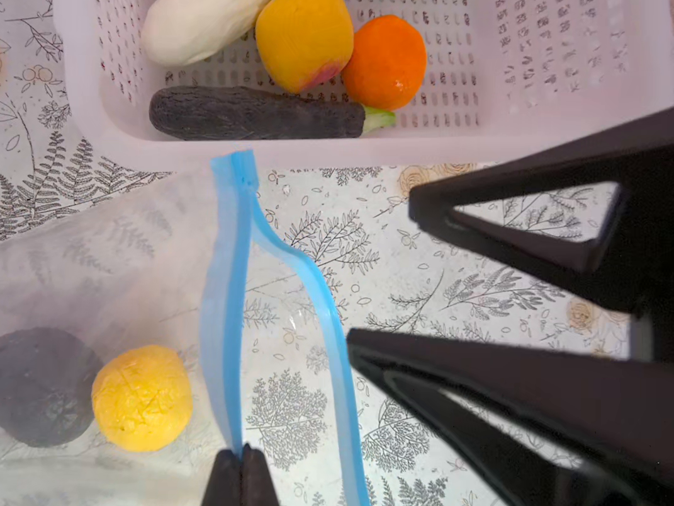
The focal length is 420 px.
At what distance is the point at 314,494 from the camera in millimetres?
314

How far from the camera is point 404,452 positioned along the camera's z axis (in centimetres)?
34.4

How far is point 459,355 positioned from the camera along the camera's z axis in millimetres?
112

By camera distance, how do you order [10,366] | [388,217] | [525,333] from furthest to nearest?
1. [525,333]
2. [388,217]
3. [10,366]

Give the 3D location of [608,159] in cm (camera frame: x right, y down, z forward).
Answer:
(7.4, -2.5, 14.0)

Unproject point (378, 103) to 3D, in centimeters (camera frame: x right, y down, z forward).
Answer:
(2.6, -9.9, 30.9)

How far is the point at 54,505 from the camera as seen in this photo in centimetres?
24.5

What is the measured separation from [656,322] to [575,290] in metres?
0.03

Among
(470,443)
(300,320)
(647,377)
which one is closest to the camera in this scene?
(647,377)

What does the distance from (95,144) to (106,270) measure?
4.66 inches

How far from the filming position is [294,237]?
1.041ft

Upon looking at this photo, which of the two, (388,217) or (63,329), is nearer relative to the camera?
(63,329)

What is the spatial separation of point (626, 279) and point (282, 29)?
213mm

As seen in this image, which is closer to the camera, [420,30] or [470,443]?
[470,443]

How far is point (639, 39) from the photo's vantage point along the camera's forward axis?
309 mm

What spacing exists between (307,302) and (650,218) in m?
0.21

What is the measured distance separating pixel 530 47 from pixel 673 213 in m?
0.26

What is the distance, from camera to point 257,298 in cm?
30.3

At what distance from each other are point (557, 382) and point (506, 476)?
0.130 ft

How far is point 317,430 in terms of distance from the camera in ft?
1.04

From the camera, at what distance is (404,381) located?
13.1cm

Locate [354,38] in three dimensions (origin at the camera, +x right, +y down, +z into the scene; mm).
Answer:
(9, -140, 300)

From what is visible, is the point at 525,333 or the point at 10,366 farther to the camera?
the point at 525,333
